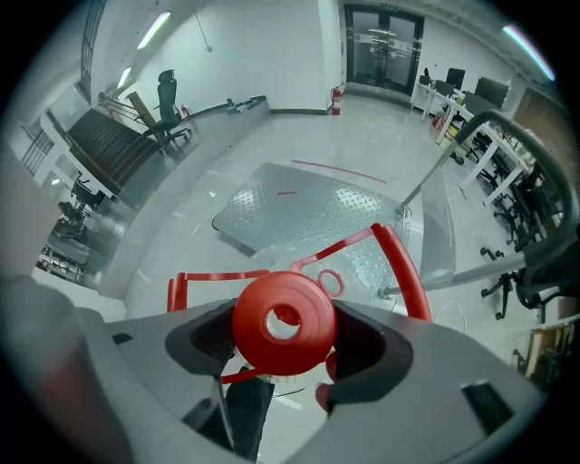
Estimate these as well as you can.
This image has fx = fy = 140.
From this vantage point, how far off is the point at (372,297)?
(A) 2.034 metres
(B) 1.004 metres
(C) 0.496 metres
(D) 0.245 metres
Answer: (C) 0.496 metres
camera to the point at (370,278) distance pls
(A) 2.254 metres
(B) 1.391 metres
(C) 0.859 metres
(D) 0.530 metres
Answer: (D) 0.530 metres
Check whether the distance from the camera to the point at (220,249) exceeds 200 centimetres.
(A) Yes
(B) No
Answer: (B) No
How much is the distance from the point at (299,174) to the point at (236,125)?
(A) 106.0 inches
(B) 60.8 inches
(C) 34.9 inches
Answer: (B) 60.8 inches
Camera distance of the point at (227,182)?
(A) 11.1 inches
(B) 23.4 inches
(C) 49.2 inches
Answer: (C) 49.2 inches
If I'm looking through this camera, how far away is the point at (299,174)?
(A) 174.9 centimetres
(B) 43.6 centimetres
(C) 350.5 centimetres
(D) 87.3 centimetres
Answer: (D) 87.3 centimetres
